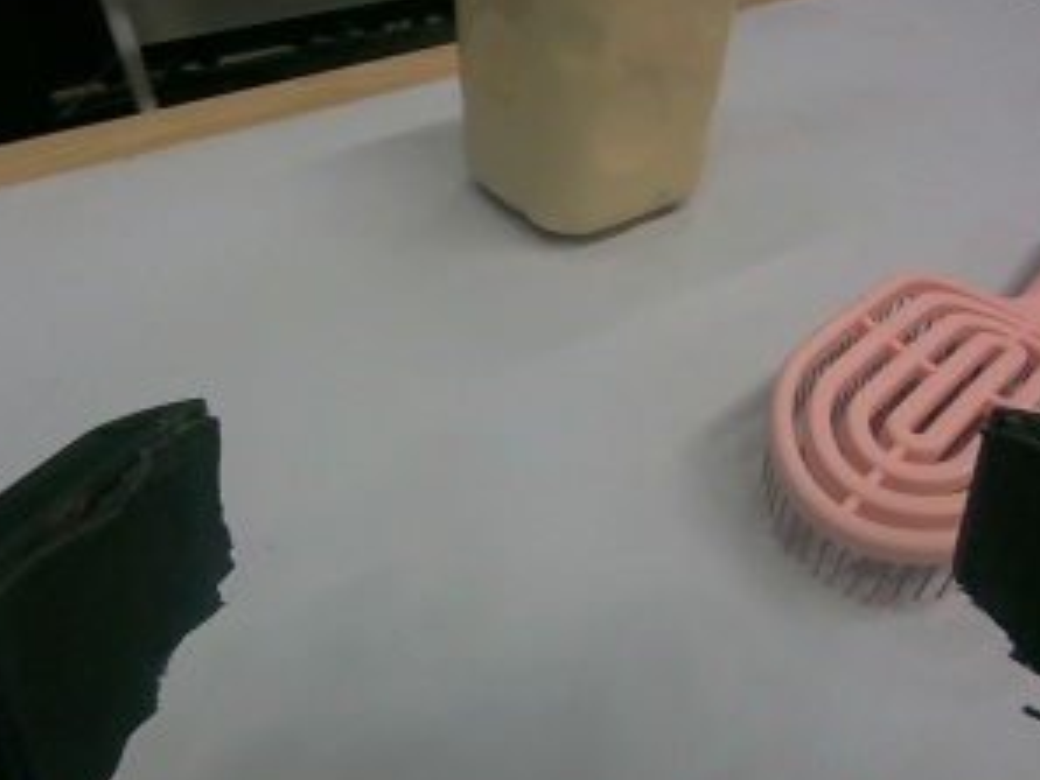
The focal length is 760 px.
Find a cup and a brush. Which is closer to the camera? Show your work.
Cup: at (600, 103), depth ≈ 25.6 cm
Brush: at (954, 407), depth ≈ 19.6 cm
Depths: 19.6 < 25.6
Answer: brush
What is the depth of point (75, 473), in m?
0.072
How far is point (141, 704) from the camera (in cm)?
7.3
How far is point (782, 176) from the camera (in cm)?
34.1
